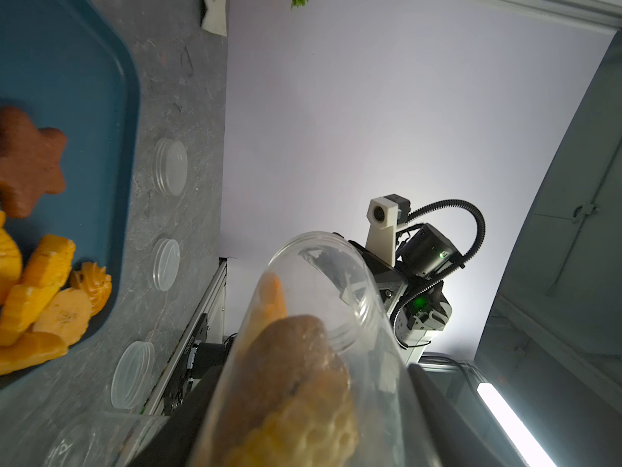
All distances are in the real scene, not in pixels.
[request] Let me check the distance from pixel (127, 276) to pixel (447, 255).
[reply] Approximately 0.380 meters
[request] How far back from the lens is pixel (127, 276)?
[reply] Approximately 0.266 meters
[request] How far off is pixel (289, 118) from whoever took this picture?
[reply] Approximately 0.658 meters
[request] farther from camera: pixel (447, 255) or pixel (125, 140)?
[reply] Pixel (447, 255)
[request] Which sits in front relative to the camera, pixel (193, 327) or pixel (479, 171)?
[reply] Pixel (193, 327)
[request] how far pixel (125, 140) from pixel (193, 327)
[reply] Approximately 0.395 meters
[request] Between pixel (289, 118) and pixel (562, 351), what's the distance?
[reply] Approximately 2.374 meters
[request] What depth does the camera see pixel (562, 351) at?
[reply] Approximately 1.839 meters
